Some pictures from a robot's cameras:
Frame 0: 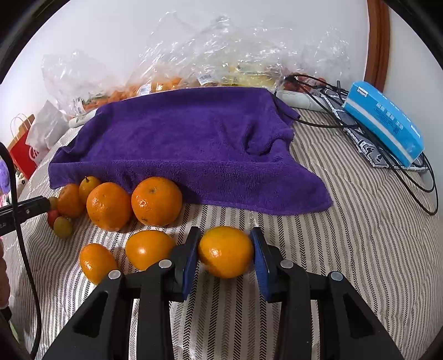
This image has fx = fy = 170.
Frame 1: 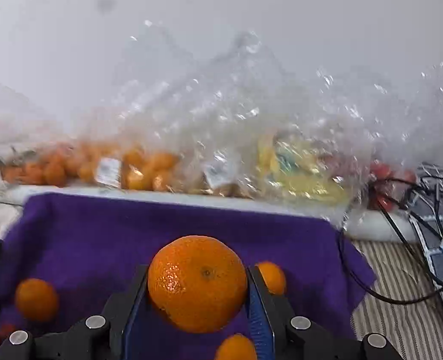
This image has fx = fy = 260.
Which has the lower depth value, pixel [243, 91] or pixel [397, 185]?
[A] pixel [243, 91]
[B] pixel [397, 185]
[B] pixel [397, 185]
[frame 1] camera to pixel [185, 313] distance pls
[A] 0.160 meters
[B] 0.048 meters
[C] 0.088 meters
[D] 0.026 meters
[C] 0.088 meters
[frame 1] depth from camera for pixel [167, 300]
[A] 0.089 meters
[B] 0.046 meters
[A] 0.089 meters
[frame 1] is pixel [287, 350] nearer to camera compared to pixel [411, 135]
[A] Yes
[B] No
[A] Yes
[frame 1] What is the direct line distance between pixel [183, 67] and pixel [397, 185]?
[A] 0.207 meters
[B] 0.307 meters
[B] 0.307 meters
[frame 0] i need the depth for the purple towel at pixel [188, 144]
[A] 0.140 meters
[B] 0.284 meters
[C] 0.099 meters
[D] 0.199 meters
[D] 0.199 meters
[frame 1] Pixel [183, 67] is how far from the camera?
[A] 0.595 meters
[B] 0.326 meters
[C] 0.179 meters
[B] 0.326 meters
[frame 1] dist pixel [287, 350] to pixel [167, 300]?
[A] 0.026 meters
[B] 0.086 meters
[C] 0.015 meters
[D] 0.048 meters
[D] 0.048 meters
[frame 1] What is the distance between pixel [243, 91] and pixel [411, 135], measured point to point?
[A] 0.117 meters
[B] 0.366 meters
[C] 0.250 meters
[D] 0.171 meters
[C] 0.250 meters
